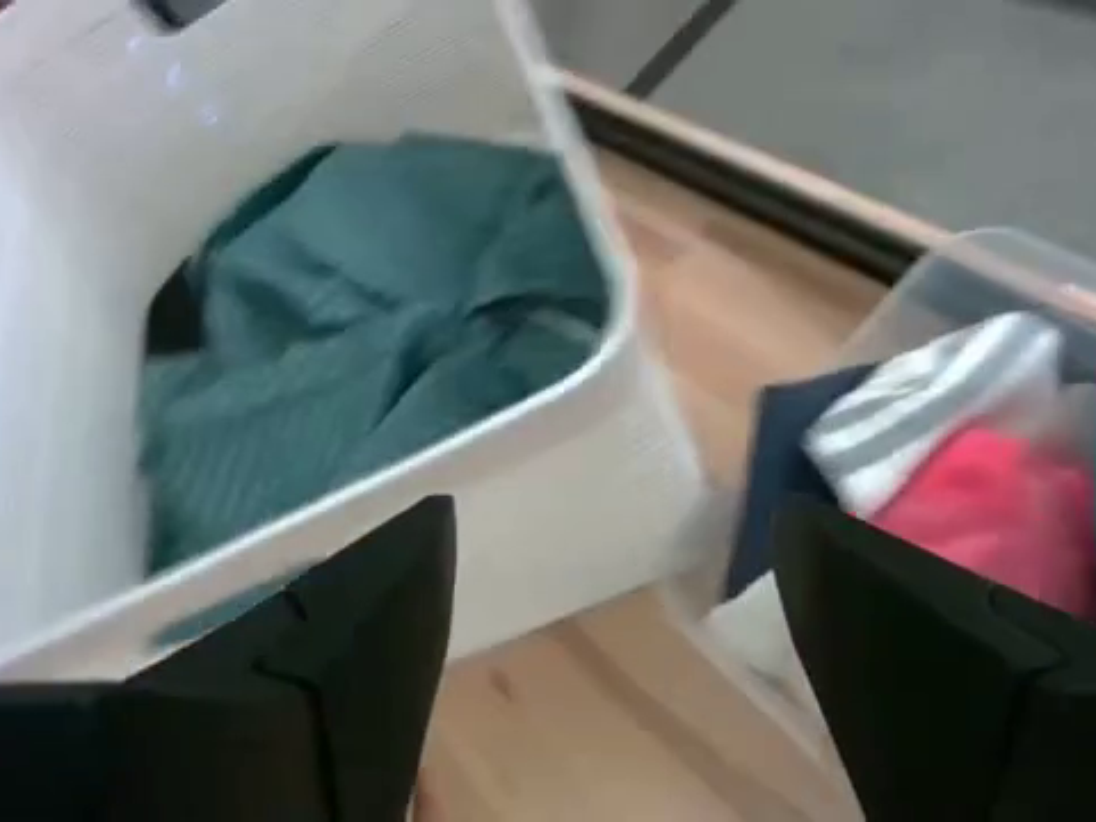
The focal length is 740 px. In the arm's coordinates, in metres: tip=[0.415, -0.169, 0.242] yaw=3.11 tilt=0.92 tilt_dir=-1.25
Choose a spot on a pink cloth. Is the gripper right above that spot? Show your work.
Pink cloth: at (992, 505)
Spot straight below the gripper: (835, 710)
Offset right in the picture: about 0.067 m
Offset up in the picture: about 0.050 m
Picture right, in the arm's axes = (cos(yaw), sin(yaw)) = (cos(3.11), sin(3.11)) = (-1.000, 0.032)
Picture up, in the arm's axes = (-sin(yaw), cos(yaw)) = (-0.032, -1.000)
Move = offset right * picture right + offset up * picture up = 0.067 * (-1.000, 0.032) + 0.050 * (-0.032, -1.000) = (-0.069, -0.048) m
New position = tip + move = (0.415, -0.169) + (-0.069, -0.048) = (0.346, -0.217) m
Distance to move = sqrt((-0.069)^2 + (-0.048)^2) = 0.084 m
Lined up (within 0.02 m)? 0.084 >= 0.02, so no
